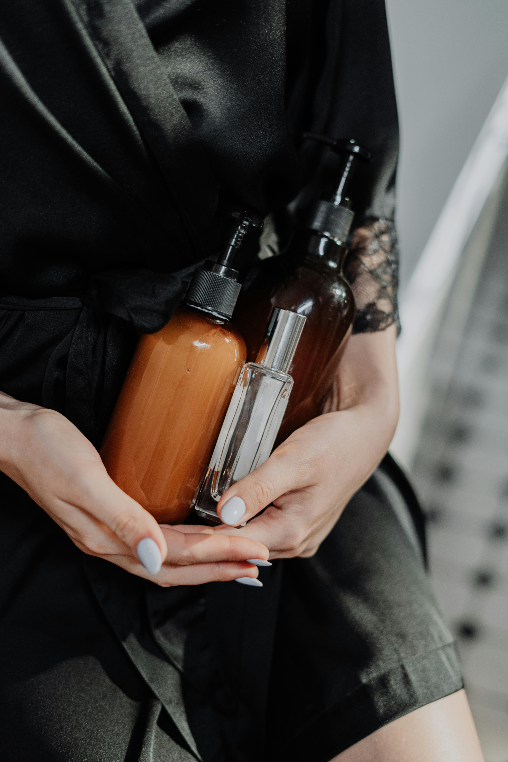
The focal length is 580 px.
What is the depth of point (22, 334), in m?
0.329
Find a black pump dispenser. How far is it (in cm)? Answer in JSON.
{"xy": [339, 203], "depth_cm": 37.3}
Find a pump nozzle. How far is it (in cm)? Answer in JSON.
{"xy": [220, 271], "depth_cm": 32.2}
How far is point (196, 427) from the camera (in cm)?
32.0
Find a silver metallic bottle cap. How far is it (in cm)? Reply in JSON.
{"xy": [281, 339], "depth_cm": 33.4}
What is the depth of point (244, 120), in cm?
33.0
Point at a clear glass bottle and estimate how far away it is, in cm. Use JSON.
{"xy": [253, 411], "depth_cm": 33.5}
